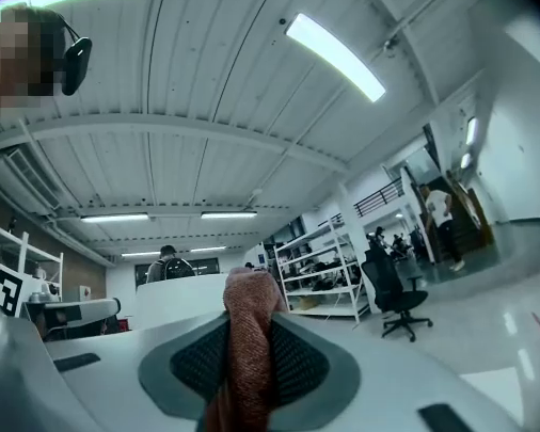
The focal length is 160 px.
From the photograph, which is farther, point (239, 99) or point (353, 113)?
point (353, 113)

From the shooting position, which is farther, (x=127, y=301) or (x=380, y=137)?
(x=127, y=301)

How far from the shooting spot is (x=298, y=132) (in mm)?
2239

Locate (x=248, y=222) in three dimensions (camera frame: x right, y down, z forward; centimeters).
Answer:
(-64.4, 18.4, 470.4)

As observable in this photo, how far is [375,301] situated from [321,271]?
4.484 feet

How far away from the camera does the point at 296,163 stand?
289.2 centimetres

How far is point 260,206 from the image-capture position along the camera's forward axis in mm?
4095

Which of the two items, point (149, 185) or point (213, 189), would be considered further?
point (213, 189)

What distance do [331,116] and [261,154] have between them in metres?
1.15

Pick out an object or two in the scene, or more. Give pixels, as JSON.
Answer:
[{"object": "lamp shade", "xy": [248, 376]}]

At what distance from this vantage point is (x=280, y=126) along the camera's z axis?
2.06 meters

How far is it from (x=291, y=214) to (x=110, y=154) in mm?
4100

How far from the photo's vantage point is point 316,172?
327.8cm

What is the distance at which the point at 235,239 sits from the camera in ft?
16.77

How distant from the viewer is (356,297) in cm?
254.6

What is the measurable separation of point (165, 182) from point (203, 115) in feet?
4.56

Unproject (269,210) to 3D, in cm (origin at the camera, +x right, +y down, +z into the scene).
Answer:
(-1.1, -14.2, 421.5)

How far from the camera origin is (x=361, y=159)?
9.533ft
